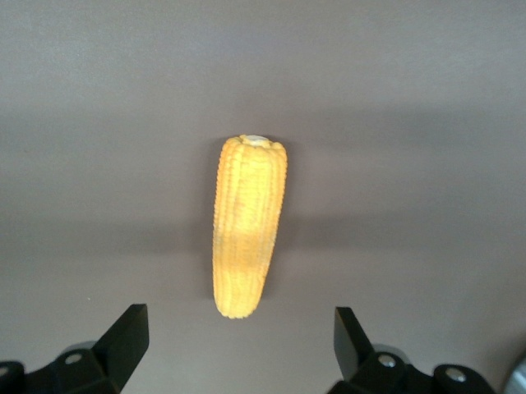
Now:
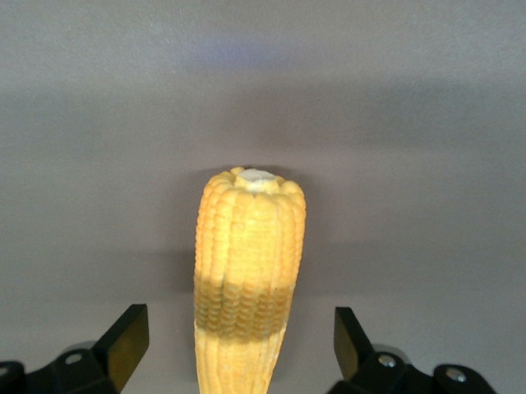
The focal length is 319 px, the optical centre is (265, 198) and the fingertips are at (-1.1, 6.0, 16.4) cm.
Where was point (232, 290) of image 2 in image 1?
[240, 208]
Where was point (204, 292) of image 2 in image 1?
[222, 212]
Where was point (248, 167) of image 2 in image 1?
[251, 134]
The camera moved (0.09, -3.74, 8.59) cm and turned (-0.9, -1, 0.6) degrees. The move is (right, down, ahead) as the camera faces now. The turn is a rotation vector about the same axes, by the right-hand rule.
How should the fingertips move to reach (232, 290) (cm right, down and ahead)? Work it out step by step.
Match in image 1: (240, 208)
Lens distortion: small
Corrected for the turn = (240, 208) rotated by (0.9, 1, -0.6) degrees = (246, 203)
Shift in y = 203 - 290 = -87 px
Pixels from centre = 203 - 198 = 5 px
Depth = (focal length * move down - pixels from centre * move ahead) / shift = (319 * (-3.74) - 5 * 8.59) / (-87) = (-1193.06 - 42.95) / (-87) = -1236.01 / (-87) = 14.2 cm
Right of the camera = (x - centre x) * depth / focal length = (232 - 265) * 14.2 / 319 = -1.5 cm
Down from the camera = (y - centre y) * depth / focal length = (290 - 198) * 14.2 / 319 = 4.1 cm
From the fingertips = (right, down, depth) - fingertips = (-1.5, 4.1, 14.2) - (-1.1, 6.0, 16.4) = (-0.4, -1.9, -2.2) cm
Between the fingers? no
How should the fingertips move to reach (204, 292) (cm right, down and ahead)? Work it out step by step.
Match in image 1: (222, 212)
Lens distortion: small
Corrected for the turn = (222, 212) rotated by (0.9, 1, -0.6) degrees = (228, 207)
Shift in y = 207 - 292 = -85 px
Pixels from centre = 207 - 198 = 9 px
Depth = (focal length * move down - pixels from centre * move ahead) / shift = (319 * (-3.74) - 9 * 8.59) / (-85) = (-1193.06 - 77.31) / (-85) = -1270.37 / (-85) = 14.9 cm
Right of the camera = (x - centre x) * depth / focal length = (204 - 265) * 14.9 / 319 = -2.8 cm
Down from the camera = (y - centre y) * depth / focal length = (292 - 198) * 14.9 / 319 = 4.4 cm
From the fingertips = (right, down, depth) - fingertips = (-2.8, 4.4, 14.9) - (-1.1, 6.0, 16.4) = (-1.7, -1.6, -1.5) cm
Between the fingers? maybe
